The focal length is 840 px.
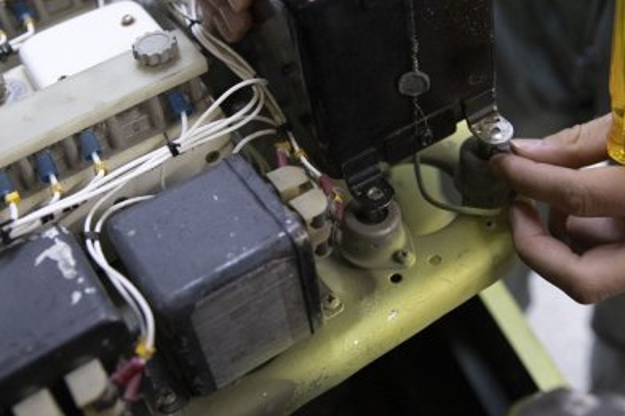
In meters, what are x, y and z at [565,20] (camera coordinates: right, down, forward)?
(0.32, -0.24, 1.03)

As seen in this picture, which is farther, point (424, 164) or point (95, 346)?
point (424, 164)

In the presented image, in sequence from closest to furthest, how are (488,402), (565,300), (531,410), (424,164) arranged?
(531,410)
(424,164)
(488,402)
(565,300)

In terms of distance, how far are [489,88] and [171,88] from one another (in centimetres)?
26

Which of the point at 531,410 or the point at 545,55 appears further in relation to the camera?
the point at 545,55

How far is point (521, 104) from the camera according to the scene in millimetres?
1175

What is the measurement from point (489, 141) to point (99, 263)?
1.03ft

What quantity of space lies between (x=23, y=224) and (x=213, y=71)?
24 cm

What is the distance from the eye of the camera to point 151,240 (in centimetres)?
57

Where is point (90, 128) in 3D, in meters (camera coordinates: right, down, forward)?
(-0.18, -0.06, 0.68)

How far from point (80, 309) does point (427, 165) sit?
0.36m

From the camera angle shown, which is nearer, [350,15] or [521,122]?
[350,15]

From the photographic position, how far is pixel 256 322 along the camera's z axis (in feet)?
1.94

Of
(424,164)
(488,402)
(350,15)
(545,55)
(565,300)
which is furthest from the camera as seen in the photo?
(565,300)

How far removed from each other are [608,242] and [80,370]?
42 centimetres

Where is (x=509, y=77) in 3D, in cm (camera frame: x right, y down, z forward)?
(28, -18, 117)

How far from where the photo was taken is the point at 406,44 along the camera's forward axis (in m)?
0.60

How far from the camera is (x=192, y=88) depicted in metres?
0.72

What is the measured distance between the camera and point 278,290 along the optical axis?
1.91 feet

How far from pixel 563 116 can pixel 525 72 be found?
3.1 inches

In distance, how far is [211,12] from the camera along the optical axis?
2.31ft

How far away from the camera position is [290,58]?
2.02 feet

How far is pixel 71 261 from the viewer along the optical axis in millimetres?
564
